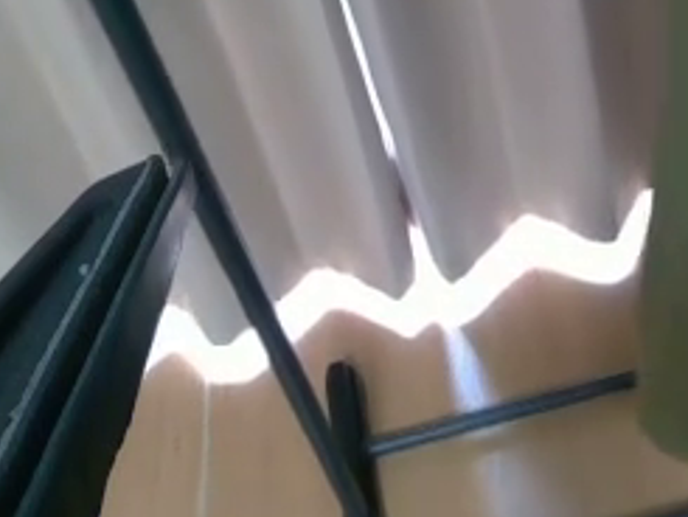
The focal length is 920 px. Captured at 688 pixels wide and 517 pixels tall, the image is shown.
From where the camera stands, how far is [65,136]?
0.83 meters

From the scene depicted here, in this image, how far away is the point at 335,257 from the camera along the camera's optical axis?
0.97 meters

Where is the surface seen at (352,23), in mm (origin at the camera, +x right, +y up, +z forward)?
(9, 200, 773)

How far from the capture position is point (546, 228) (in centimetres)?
96.7

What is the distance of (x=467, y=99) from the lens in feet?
2.74

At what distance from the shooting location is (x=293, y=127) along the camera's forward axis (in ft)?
2.77

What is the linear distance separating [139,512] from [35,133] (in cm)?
40.7

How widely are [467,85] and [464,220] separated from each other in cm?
17.3

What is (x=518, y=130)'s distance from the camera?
86.4 cm

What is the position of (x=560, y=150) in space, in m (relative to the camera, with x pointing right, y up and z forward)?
(0.215, 0.108, 0.883)

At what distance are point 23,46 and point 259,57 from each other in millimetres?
186

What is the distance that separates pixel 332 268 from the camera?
3.246 ft

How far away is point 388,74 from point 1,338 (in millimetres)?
715

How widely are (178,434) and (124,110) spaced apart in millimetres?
382

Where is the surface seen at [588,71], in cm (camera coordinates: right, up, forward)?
(22.5, 17.3, 81.6)

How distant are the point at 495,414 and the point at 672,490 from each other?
7.52 inches

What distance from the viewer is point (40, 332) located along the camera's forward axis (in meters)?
0.12

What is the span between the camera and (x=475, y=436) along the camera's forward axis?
93.9cm
